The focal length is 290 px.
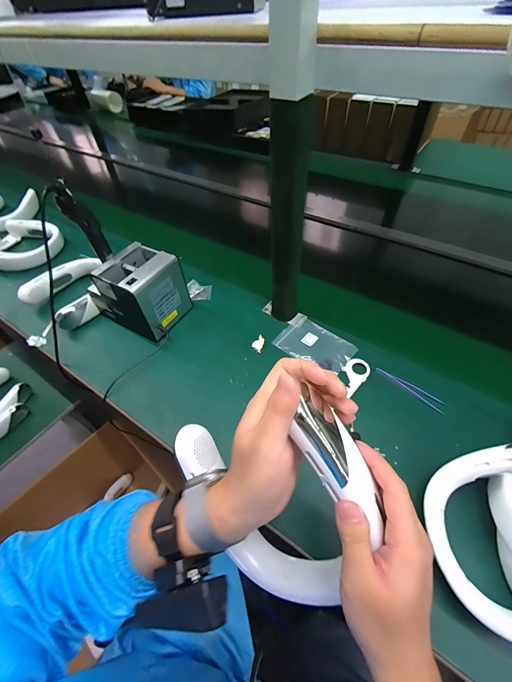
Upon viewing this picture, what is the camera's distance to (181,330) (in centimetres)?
65.0

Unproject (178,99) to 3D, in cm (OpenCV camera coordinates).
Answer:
(-46.2, -144.5, 175.1)

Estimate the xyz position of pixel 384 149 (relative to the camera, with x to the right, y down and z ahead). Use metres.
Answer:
(0.512, -0.766, 1.172)

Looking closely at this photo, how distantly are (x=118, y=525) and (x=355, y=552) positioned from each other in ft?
0.671

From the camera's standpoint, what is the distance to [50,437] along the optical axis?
1118 mm

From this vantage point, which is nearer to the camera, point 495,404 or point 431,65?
point 431,65

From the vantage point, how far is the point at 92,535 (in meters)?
0.264

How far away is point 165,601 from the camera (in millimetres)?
225

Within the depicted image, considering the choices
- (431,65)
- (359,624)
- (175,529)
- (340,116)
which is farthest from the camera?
(340,116)

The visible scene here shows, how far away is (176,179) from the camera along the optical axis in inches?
87.19

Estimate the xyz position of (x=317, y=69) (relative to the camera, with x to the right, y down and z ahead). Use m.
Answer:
(0.075, -0.329, 0.355)

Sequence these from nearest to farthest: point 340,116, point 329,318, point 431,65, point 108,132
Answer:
point 431,65
point 329,318
point 340,116
point 108,132

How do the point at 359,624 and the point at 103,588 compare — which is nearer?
the point at 359,624

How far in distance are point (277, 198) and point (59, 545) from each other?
0.506 meters

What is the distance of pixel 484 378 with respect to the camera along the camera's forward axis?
65.1cm

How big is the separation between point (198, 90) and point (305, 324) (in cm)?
201.2

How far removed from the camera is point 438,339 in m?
0.742

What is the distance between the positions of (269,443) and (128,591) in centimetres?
18.9

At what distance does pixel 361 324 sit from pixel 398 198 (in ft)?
2.548

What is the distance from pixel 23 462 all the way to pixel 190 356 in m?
0.968

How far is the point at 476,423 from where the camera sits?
2.087 ft

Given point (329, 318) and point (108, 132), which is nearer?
point (329, 318)

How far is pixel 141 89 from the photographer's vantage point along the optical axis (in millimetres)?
1916
